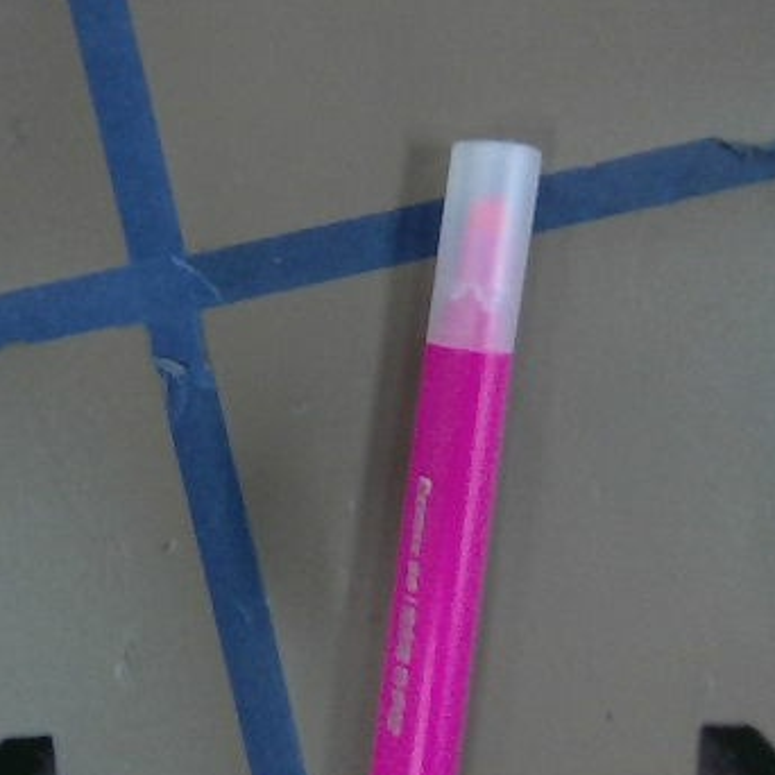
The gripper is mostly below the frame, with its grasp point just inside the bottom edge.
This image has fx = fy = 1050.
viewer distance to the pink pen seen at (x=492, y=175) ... 179 mm.
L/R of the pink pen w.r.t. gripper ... Right.
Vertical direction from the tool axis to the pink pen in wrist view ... Up.
